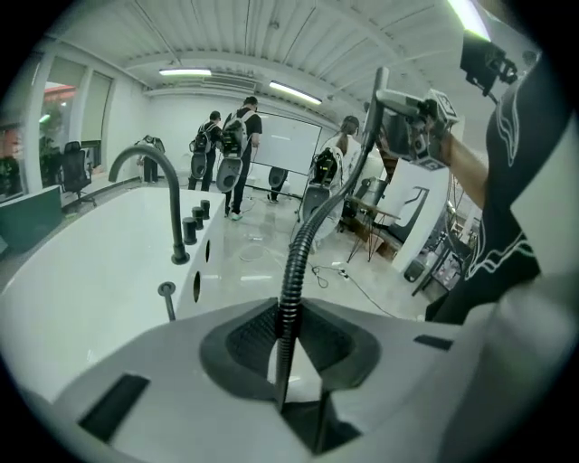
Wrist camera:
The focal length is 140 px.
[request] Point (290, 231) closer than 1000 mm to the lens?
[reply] no
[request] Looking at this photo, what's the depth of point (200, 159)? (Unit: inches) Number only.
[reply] 79.0
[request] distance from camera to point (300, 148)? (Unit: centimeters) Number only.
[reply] 218.6
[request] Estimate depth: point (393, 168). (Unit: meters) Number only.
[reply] 3.424
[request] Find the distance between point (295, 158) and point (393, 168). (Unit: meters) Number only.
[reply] 3.415
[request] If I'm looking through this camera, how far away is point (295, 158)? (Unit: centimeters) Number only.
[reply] 226.2
